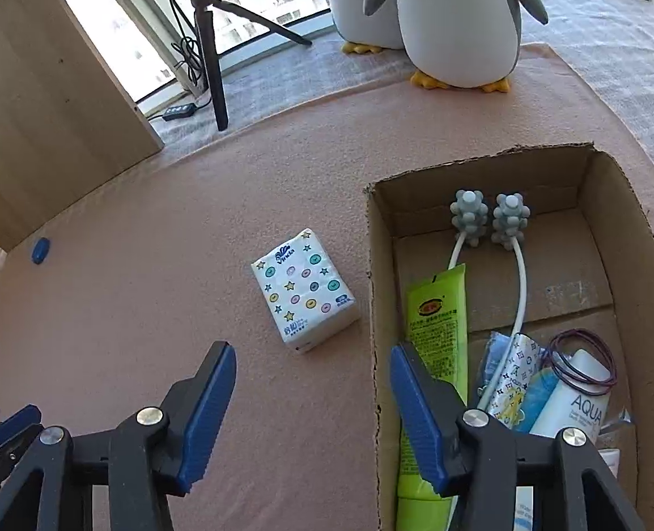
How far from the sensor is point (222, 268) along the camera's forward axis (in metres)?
0.307

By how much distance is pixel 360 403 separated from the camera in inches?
8.59

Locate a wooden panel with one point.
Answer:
(21, 92)

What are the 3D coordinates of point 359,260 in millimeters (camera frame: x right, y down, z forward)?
(24, -3, 266)

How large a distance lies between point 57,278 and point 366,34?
21.95 inches

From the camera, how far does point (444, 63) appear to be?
0.281 metres

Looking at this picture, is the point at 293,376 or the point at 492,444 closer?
the point at 492,444

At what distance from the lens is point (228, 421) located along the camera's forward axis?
0.789ft

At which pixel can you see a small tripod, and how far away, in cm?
(212,53), 36.1 cm

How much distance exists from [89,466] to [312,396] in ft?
0.604

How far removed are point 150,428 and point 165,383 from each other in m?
0.239

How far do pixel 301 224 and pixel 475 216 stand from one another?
0.151 m

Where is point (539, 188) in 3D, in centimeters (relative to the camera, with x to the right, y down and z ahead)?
(15.0, -5.2, 20.8)

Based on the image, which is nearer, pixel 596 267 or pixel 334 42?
pixel 596 267

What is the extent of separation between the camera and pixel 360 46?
0.395 m

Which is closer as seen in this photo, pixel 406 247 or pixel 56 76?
pixel 406 247

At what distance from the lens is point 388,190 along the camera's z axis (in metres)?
0.216

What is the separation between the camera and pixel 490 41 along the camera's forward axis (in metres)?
0.240

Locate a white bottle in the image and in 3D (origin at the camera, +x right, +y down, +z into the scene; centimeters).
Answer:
(576, 403), at (13.5, 7.5, 14.2)

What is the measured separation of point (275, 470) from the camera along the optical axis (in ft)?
0.698
